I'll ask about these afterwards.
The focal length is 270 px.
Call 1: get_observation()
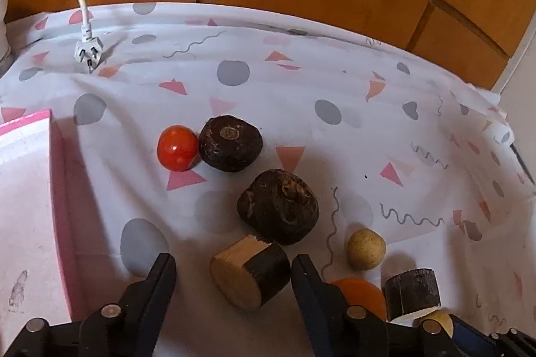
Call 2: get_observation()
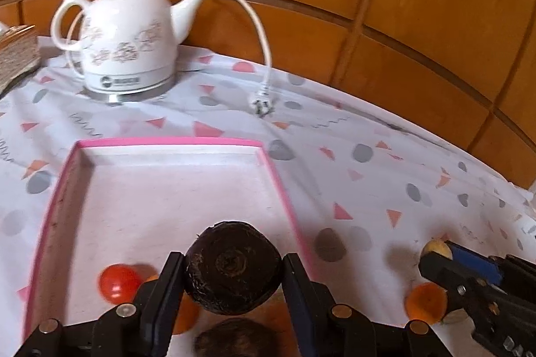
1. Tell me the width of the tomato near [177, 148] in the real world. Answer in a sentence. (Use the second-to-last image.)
The tomato near [177, 148] has a width of 2.7 cm.
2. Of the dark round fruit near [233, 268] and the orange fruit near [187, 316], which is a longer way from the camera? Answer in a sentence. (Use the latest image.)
Comparing the dark round fruit near [233, 268] with the orange fruit near [187, 316], the object at greater depth is the orange fruit.
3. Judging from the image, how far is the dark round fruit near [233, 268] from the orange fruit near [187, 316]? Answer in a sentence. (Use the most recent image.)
The distance separating the dark round fruit near [233, 268] and the orange fruit near [187, 316] is roughly 6.4 cm.
